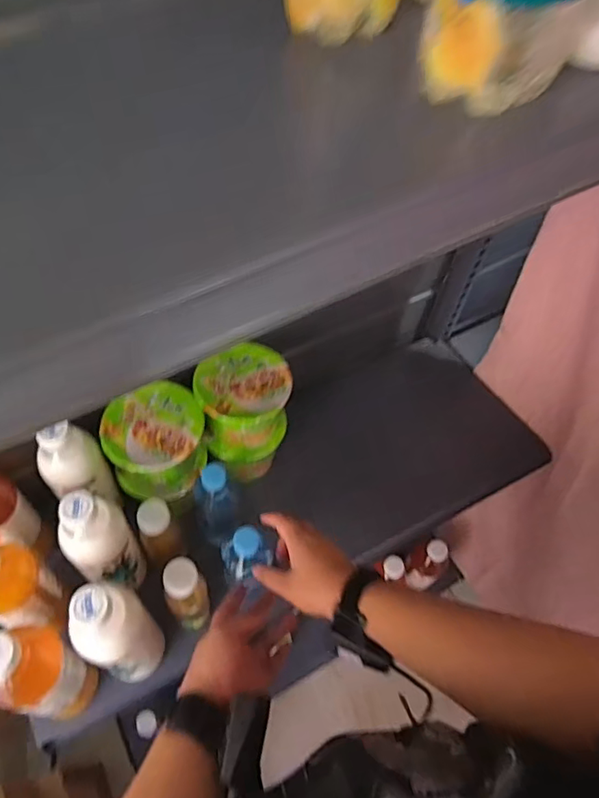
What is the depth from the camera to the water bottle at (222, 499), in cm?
77.9
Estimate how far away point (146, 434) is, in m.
0.698
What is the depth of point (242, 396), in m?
0.732
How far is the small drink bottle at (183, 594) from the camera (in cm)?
70.0
